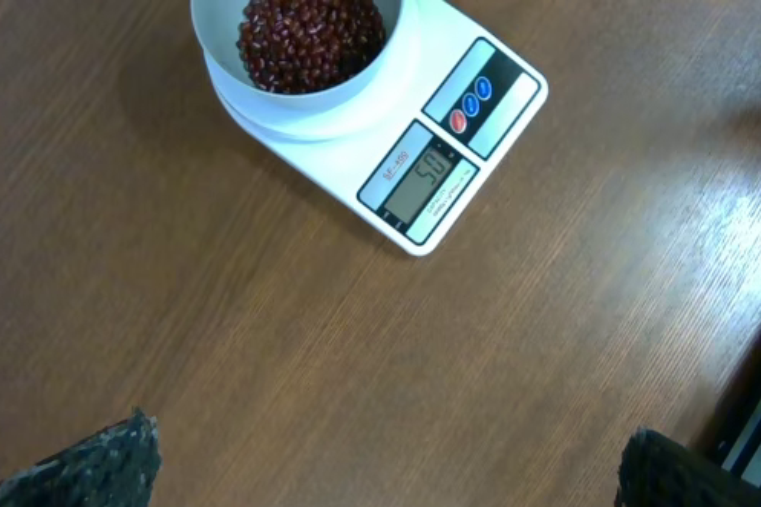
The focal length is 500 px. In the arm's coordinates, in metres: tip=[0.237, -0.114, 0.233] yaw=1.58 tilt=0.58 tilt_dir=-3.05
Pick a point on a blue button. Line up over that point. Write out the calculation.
Blue button: pixel (483, 86)
Where the gripper would land: (413, 369)
Error right in the picture ~ 0.047 m
Error up in the picture ~ 0.192 m
Picture right, in the arm's axes = (cos(yaw), sin(yaw)) = (cos(1.58), sin(1.58)) = (-0.009, 1.000)
Picture up, in the arm's axes = (-sin(yaw), cos(yaw)) = (-1.000, -0.009)
Move = error right * picture right + error up * picture up = 0.047 * (-0.009, 1.000) + 0.192 * (-1.000, -0.009) = (-0.192, 0.045) m
Target = tip + move = (0.237, -0.114) + (-0.192, 0.045) = (0.045, -0.069) m
Distance to move = sqrt((-0.192)**2 + 0.045**2) = 0.197 m
Already lined up (within 0.02 m)? 0.197 >= 0.02, so no
